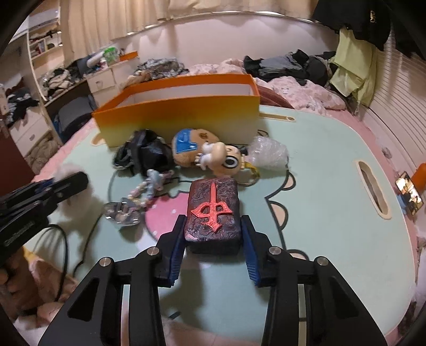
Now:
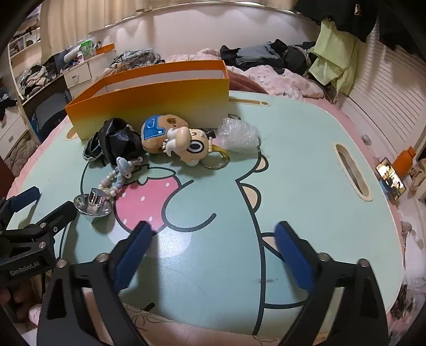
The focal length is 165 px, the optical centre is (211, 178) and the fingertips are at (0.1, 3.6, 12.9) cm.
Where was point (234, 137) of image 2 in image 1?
[265, 155]
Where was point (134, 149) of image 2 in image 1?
[166, 162]
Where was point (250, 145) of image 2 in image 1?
[280, 164]
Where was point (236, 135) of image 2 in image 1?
[267, 153]
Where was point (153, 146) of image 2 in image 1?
[185, 160]
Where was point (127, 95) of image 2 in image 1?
[156, 107]
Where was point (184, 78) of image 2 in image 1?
[214, 94]
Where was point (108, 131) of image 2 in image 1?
[140, 143]
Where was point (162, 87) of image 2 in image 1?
[193, 102]
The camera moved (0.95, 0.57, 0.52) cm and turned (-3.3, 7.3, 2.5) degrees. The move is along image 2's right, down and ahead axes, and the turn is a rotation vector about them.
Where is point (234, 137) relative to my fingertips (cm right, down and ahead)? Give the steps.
Same point in image 1: (265, 155)
Lens distortion: small
Corrected for the turn = (265, 155) rotated by (3.3, -7.3, -2.5) degrees = (242, 144)
Disparity in x = 242 − 234 = 8 px, too small to triangulate
Depth by eye ≈ 15.1 cm
Right of the camera = (x − centre x) × depth / focal length = (234 − 211) × 15.1 / 165 = 2.1 cm
Down from the camera = (y − centre y) × depth / focal length = (137 − 178) × 15.1 / 165 = -3.8 cm
From the fingertips = (right, down, depth) − fingertips = (2.1, -3.8, 15.1) − (0.1, 3.6, 12.9) = (2.0, -7.4, 2.2) cm
Between the fingers? no
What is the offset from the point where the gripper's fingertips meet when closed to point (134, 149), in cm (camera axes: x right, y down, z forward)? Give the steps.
Same point in image 1: (166, 162)
Lens distortion: small
Corrected for the turn = (166, 162) rotated by (3.3, -7.3, -2.5) degrees = (141, 154)
Disparity in x = 141 − 134 = 7 px, too small to triangulate
Depth by eye ≈ 14.0 cm
Right of the camera ≈ -7.2 cm
Down from the camera ≈ -2.7 cm
From the fingertips = (right, down, depth) − fingertips = (-7.2, -2.7, 14.0) − (0.1, 3.6, 12.9) = (-7.3, -6.3, 1.1) cm
Between the fingers? no
